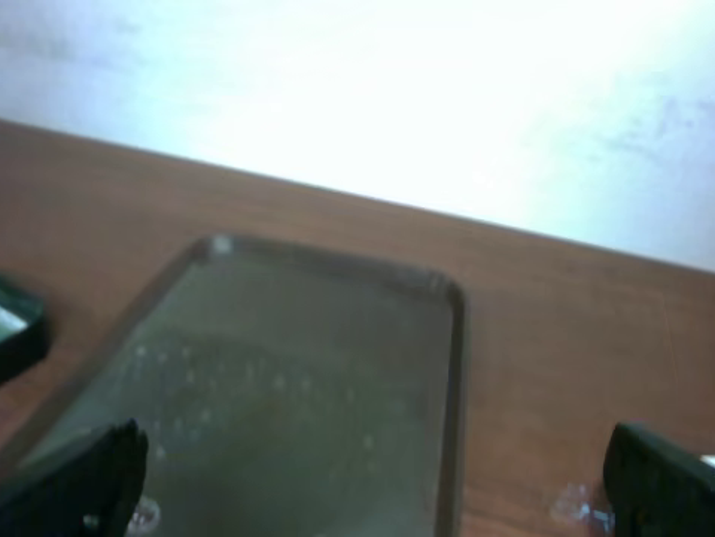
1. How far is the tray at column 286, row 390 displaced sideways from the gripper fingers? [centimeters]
7.0 cm to the left
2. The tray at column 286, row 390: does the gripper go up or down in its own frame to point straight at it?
down
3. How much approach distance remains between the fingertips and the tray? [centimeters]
23.9 cm
